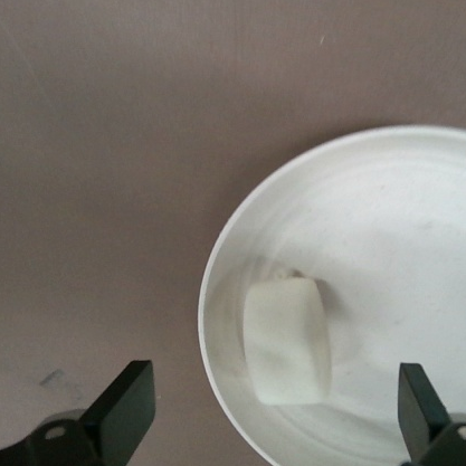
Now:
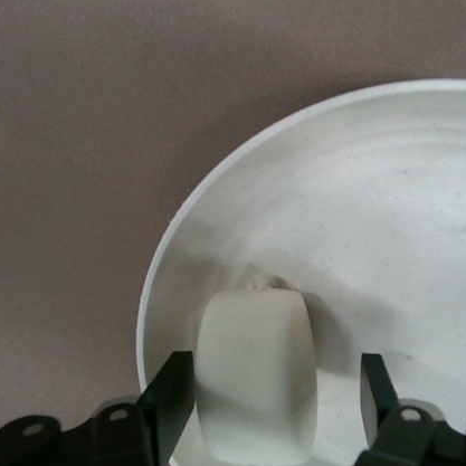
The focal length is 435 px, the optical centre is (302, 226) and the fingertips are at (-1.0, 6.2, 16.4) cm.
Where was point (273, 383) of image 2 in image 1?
[298, 342]
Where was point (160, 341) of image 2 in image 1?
[215, 320]
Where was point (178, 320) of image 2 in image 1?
[226, 304]
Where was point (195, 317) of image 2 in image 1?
[237, 302]
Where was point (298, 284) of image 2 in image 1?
[311, 273]
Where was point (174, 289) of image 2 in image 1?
[223, 283]
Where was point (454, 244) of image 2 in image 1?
[421, 236]
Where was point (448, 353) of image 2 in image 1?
[425, 318]
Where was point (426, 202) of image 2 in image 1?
[399, 208]
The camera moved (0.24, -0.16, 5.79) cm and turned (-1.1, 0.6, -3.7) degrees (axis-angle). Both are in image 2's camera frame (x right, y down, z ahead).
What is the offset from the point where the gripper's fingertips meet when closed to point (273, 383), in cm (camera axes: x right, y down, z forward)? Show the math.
Match in image 1: (298, 342)
Lens distortion: small
Corrected for the turn = (298, 342) rotated by (1.1, -0.6, 3.7) degrees = (286, 332)
Disparity in y = 332 - 383 = -51 px
Pixels from centre = 332 - 226 = 106 px
Depth = (focal length * move down - pixels from centre * move ahead) / disparity = (435 * (-0.16) - 106 * 5.79) / (-51) = (-69.6 - 613.74) / (-51) = -683.34 / (-51) = 13.4 cm
Right of the camera = (x - centre x) * depth / focal length = (273 - 302) * 13.4 / 435 = -0.9 cm
Down from the camera = (y - centre y) * depth / focal length = (383 - 226) * 13.4 / 435 = 4.8 cm
Offset = (right, down, depth) - fingertips = (-0.9, 4.8, 13.4) - (-1.0, 6.2, 16.4) = (0.1, -1.4, -3.0) cm
Would closing now pinch that exact spot? maybe
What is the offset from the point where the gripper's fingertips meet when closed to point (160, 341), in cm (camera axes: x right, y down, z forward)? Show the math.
Match in image 1: (215, 320)
Lens distortion: small
Corrected for the turn = (215, 320) rotated by (1.1, -0.6, 3.7) degrees = (205, 306)
Disparity in x = 205 - 160 = 45 px
Pixels from centre = 205 - 302 = -97 px
Depth = (focal length * move right - pixels from centre * move ahead) / disparity = (435 * 0.24 - (-97) * 5.79) / 45 = (104.4 - (-561.63)) / 45 = 666.03 / 45 = 14.8 cm
Right of the camera = (x - centre x) * depth / focal length = (160 - 302) * 14.8 / 435 = -4.8 cm
Down from the camera = (y - centre y) * depth / focal length = (341 - 226) * 14.8 / 435 = 3.9 cm
Offset = (right, down, depth) - fingertips = (-4.8, 3.9, 14.8) - (-1.0, 6.2, 16.4) = (-3.8, -2.3, -1.6) cm
Would closing now pinch that exact spot? no
